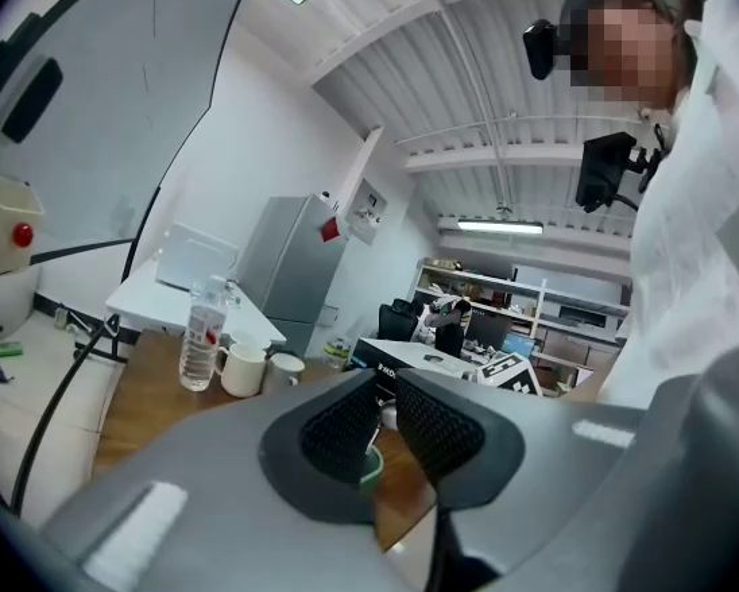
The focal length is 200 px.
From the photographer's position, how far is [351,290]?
230.0cm

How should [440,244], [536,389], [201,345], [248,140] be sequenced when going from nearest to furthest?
[536,389] → [201,345] → [248,140] → [440,244]

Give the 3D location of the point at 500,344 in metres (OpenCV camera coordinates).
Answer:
(1.418, 0.556, 1.964)

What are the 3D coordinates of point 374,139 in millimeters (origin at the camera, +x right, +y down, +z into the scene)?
(39, -1846, 2004)

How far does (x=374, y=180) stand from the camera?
211.8 centimetres

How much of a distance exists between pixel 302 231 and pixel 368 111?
6.044 feet

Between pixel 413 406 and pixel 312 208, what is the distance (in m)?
1.377

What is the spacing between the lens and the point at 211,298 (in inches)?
12.76

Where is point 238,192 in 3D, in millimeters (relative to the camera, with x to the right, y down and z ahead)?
(-1071, -810, 1360)

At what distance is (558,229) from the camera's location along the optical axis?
2425 mm

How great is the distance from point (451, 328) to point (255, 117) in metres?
2.407

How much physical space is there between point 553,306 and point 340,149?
3.817 meters

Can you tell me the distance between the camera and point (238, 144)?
4.036 ft

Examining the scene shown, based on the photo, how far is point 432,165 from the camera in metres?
2.177

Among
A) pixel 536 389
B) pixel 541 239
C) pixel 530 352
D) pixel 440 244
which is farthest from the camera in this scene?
pixel 440 244

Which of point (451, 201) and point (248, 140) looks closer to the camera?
point (248, 140)

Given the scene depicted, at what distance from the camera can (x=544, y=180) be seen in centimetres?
177.7

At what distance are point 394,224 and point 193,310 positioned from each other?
101.03 inches

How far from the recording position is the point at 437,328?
1718mm

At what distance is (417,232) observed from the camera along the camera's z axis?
311.6 cm

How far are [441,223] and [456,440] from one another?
407.5 centimetres

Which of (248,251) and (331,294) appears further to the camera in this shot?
(331,294)

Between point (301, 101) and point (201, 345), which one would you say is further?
point (301, 101)
